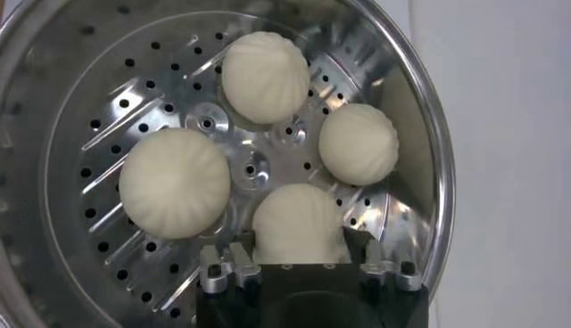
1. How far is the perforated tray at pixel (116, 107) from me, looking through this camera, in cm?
~21.8 centimetres
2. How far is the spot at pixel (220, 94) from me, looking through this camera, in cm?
~24.7 centimetres
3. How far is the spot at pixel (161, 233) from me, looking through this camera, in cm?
~19.3 centimetres
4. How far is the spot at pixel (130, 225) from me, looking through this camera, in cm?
~20.8 centimetres
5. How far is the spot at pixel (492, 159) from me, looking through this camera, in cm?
~42.7 centimetres
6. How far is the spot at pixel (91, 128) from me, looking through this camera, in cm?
~21.0 centimetres
